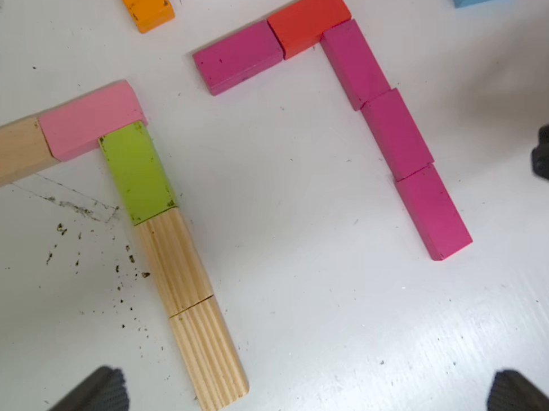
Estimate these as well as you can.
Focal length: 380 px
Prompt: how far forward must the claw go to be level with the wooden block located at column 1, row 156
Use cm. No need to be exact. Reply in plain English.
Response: Only counting the approach direction, the wooden block located at column 1, row 156 is forward of the fingertip plane by 16cm.

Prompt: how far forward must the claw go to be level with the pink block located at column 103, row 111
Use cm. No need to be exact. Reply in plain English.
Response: Only counting the approach direction, the pink block located at column 103, row 111 is forward of the fingertip plane by 18cm.

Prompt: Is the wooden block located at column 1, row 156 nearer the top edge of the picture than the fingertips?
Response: Yep.

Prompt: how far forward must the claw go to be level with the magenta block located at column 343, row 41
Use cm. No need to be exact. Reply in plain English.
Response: Only counting the approach direction, the magenta block located at column 343, row 41 is forward of the fingertip plane by 23cm.

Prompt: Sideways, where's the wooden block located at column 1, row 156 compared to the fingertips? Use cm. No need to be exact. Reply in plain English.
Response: To line the gripper up with the wooden block located at column 1, row 156, it needs to move 19cm left.

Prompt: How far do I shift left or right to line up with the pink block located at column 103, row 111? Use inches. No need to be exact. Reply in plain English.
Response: Measured sideways from the fingers, the position of the pink block located at column 103, row 111 is 5in left.

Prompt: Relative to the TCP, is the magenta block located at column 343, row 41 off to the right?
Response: yep

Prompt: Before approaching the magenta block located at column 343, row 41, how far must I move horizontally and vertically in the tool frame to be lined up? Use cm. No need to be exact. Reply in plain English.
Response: To center the magenta block located at column 343, row 41 on the tool axis, the gripper moves 2cm right and 4cm up.

